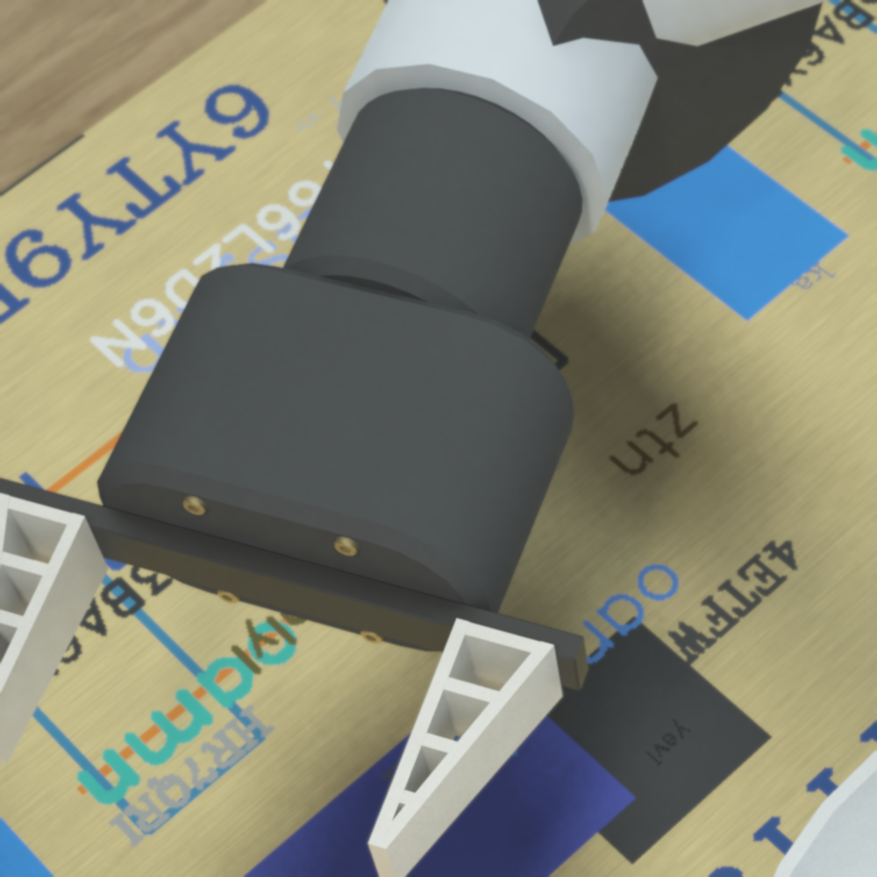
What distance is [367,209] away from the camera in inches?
21.95

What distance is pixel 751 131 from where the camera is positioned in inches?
28.91

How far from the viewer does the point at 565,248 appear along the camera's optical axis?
23.01 inches

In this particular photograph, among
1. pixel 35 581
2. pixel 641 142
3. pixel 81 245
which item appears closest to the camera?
pixel 35 581

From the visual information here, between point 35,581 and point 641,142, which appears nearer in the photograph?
point 35,581

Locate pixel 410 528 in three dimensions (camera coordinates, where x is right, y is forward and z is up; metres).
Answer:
(-0.006, 0.517, -0.018)

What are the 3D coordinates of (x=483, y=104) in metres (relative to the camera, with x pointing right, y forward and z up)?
(0.010, 0.570, 0.074)

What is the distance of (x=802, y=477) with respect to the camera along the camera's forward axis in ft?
2.197

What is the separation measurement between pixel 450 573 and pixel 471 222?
0.083 metres

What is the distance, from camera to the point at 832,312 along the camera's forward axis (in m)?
0.697

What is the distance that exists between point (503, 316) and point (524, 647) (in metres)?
0.081

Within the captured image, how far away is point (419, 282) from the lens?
548 mm

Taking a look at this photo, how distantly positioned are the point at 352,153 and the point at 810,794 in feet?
0.625

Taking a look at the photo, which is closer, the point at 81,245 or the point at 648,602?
the point at 648,602

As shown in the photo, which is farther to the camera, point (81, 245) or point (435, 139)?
point (81, 245)

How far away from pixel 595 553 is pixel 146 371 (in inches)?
5.40

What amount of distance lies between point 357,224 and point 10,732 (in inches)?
5.13

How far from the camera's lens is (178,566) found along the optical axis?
21.53 inches

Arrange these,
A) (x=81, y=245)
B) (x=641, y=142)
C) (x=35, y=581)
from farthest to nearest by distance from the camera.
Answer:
(x=81, y=245), (x=641, y=142), (x=35, y=581)

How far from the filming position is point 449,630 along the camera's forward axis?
525 millimetres

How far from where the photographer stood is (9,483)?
0.555 metres

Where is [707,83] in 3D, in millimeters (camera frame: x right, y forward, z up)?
(65, 619, 85)

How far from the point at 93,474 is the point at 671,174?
0.176 metres
